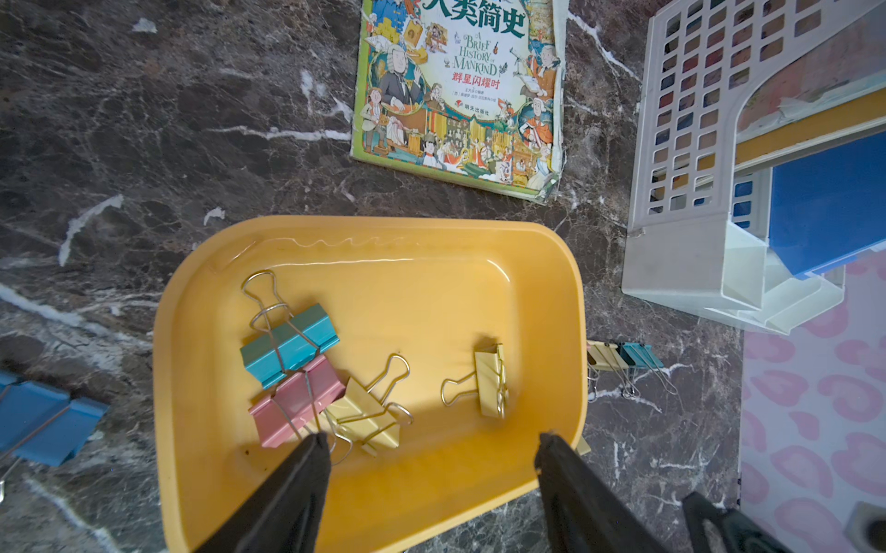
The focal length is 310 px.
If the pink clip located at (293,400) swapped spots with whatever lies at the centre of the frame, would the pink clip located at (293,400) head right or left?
right
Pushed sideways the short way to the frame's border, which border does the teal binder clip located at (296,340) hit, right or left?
left
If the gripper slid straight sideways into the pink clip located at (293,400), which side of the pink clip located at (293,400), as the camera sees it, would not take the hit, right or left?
left
